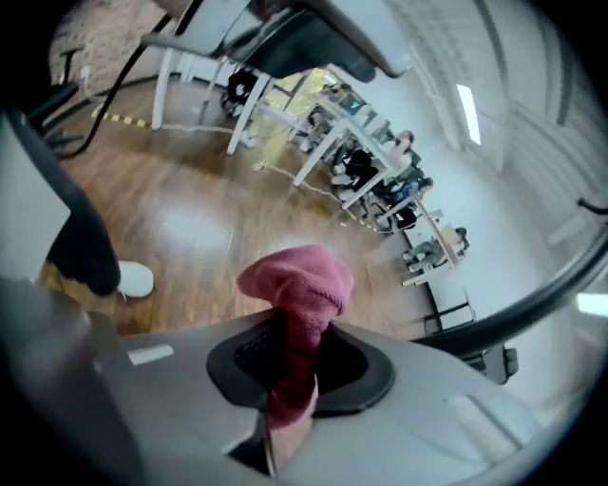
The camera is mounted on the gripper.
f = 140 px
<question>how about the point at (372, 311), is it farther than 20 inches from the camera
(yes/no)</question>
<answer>Yes</answer>
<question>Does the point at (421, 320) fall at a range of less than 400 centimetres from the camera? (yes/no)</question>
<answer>Yes</answer>
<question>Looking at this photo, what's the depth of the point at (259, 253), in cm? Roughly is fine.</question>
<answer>~76 centimetres</answer>
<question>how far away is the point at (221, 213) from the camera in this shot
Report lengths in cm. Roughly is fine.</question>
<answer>~73 centimetres</answer>
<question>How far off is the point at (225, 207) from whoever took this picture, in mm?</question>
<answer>~763 millimetres</answer>
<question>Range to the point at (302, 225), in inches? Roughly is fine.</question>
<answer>~43 inches</answer>
